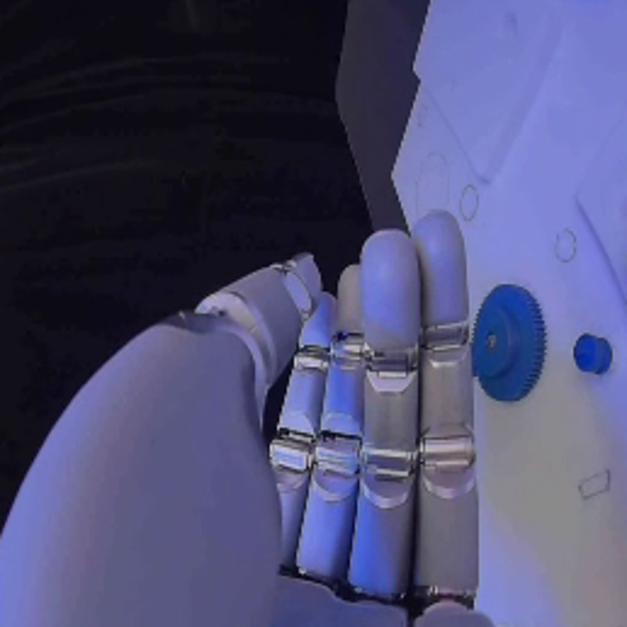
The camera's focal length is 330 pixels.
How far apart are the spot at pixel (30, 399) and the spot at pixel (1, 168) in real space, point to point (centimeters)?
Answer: 71 cm
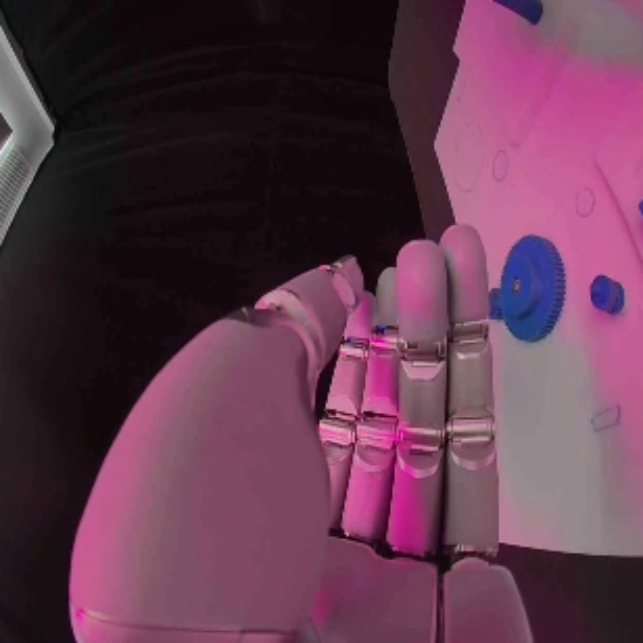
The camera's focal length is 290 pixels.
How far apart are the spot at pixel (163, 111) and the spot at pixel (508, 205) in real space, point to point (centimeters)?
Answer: 106 cm
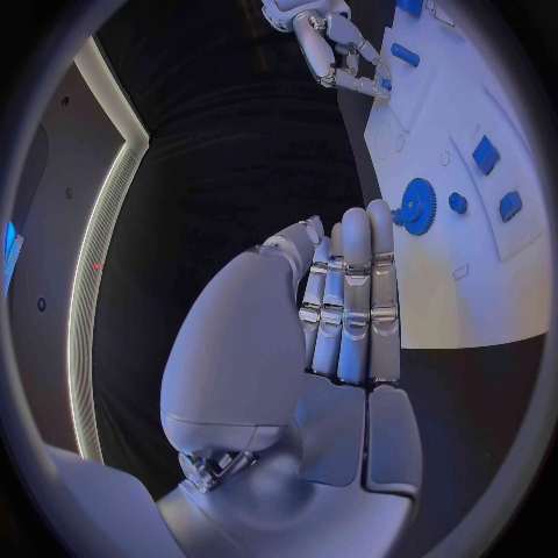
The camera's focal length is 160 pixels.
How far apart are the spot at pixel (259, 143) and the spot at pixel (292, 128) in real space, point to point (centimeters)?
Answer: 18 cm
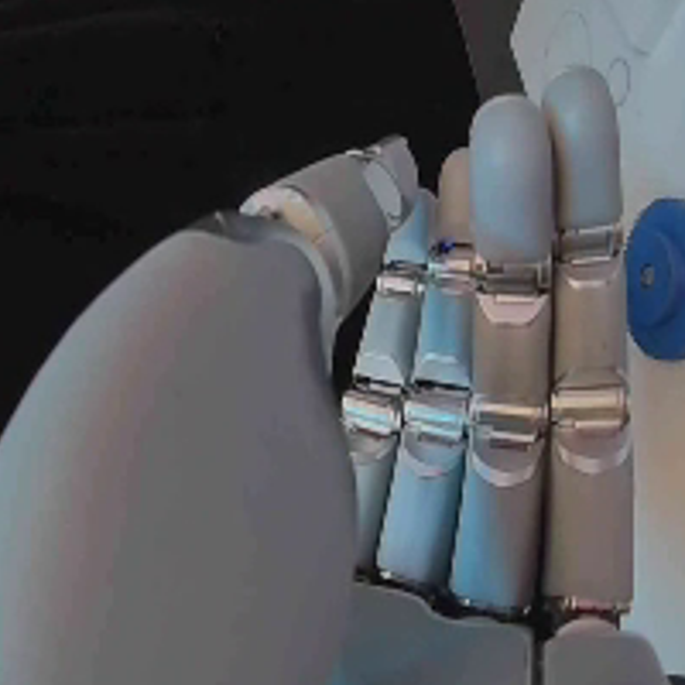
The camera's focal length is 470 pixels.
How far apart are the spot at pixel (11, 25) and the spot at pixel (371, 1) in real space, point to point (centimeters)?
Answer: 77 cm
